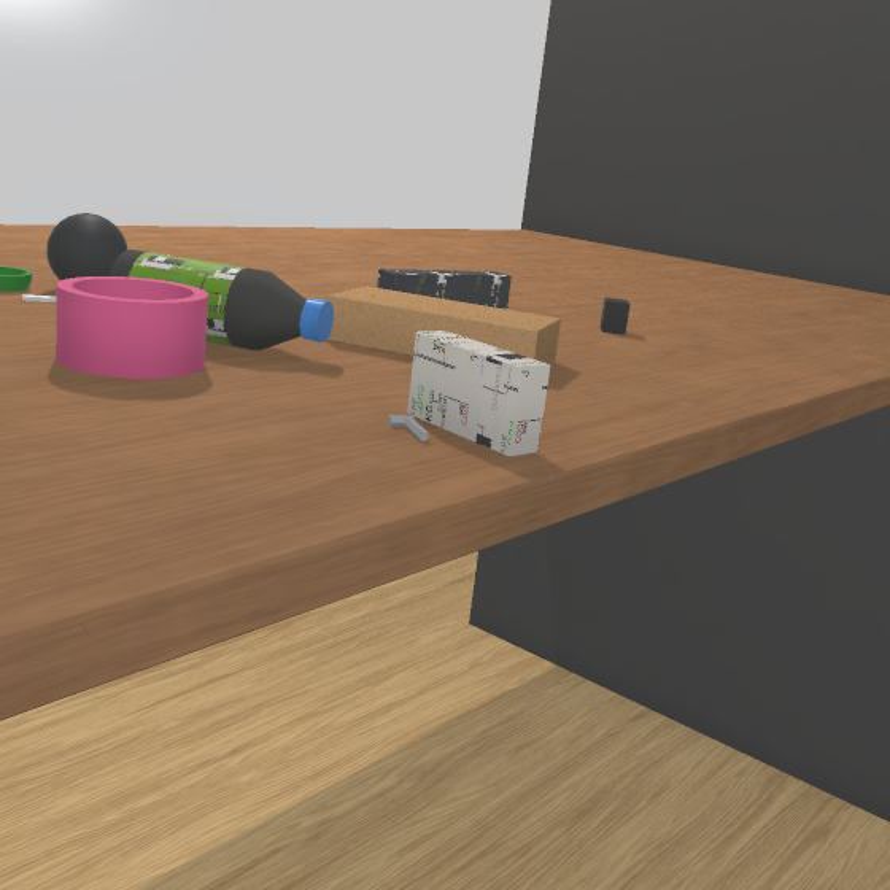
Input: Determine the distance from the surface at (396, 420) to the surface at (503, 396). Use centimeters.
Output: 7
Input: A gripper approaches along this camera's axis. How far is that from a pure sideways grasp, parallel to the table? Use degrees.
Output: 16
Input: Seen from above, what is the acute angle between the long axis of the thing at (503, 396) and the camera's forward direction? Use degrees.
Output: 43
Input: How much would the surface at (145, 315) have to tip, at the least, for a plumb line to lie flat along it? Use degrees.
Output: 0
